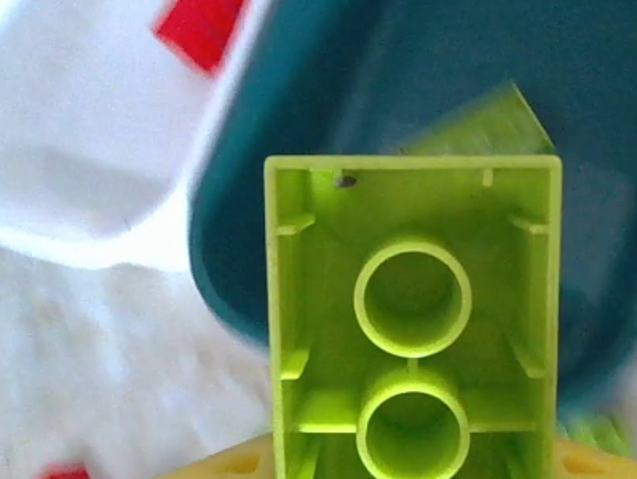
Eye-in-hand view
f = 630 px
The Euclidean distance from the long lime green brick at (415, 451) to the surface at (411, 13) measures 10.1 inches.
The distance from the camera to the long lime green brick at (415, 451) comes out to 3.1 inches.
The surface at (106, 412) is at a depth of 12.1 inches.
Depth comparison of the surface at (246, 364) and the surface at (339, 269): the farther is the surface at (246, 364).
